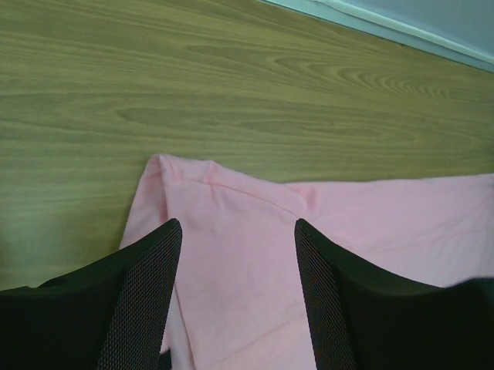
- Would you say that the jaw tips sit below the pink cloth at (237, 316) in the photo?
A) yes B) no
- B
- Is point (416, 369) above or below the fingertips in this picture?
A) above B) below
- B
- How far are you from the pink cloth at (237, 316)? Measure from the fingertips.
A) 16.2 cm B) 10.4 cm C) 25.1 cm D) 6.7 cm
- A
